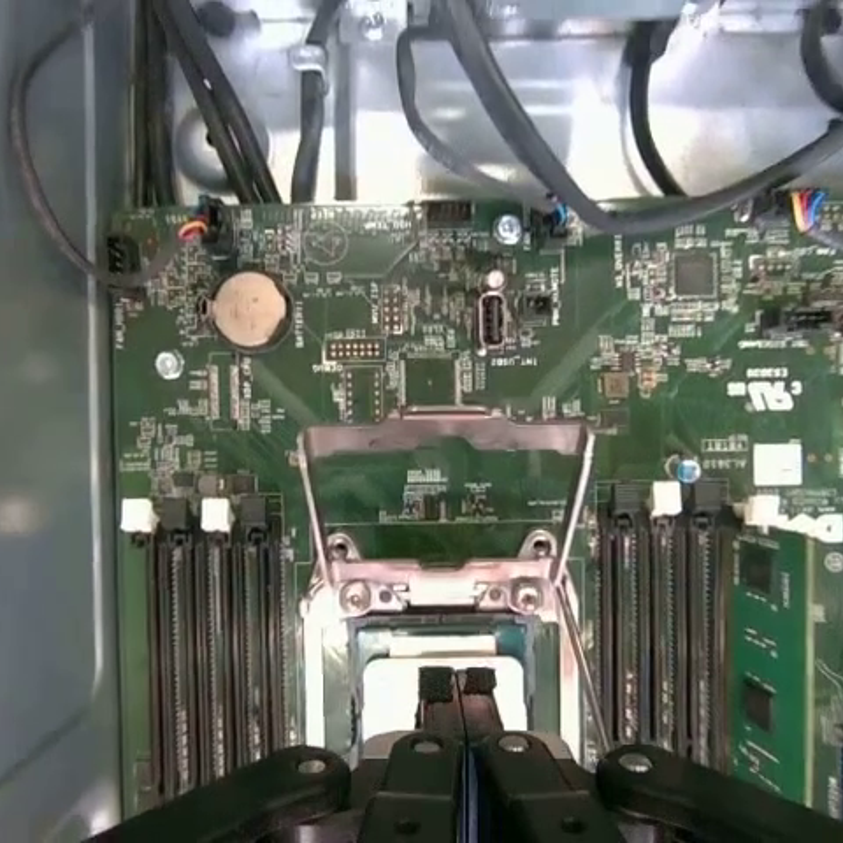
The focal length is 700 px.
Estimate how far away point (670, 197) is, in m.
0.19
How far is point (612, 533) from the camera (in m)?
0.19
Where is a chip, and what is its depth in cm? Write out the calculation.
Pixel: (692, 267)
Opposite edges: (694, 252), (694, 295)
Apparent size = 295 − 252 = 43 px
Physical size ≈ 1.2 cm
Depth = focal length × physical size ÷ apparent size = 700 × 1.2 ÷ 43 = 19.5 cm
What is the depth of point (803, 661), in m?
0.16
